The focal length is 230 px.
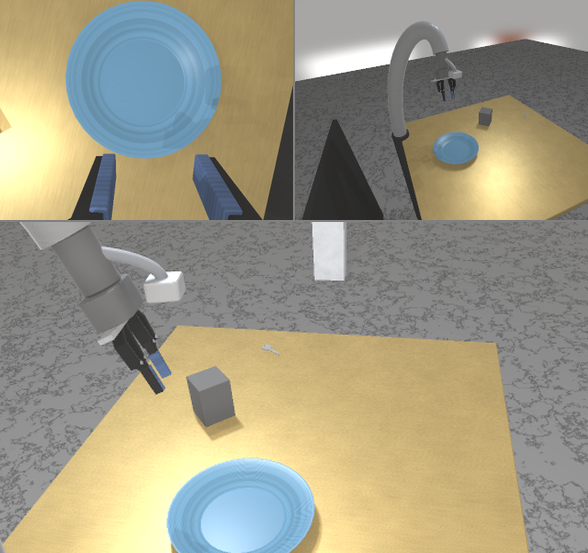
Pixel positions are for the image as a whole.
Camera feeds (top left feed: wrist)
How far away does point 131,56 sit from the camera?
328mm

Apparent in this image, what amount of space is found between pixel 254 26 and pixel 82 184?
0.342 m

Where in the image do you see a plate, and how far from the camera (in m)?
(143, 79), 0.330 m

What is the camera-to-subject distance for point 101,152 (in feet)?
1.043

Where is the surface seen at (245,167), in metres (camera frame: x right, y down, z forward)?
(0.146, 0.085, 0.357)

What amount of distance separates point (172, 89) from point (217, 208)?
0.268m

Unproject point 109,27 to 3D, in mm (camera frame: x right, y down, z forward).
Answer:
(-51, -111, 312)

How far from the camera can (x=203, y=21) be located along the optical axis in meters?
0.355

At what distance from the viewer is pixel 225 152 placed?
1.155 ft

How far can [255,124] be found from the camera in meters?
0.363

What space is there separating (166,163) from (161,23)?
0.644 ft

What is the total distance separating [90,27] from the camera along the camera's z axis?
300 mm

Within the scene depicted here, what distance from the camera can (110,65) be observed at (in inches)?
12.67

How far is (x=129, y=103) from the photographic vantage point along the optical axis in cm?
32.4

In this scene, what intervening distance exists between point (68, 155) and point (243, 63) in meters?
0.288
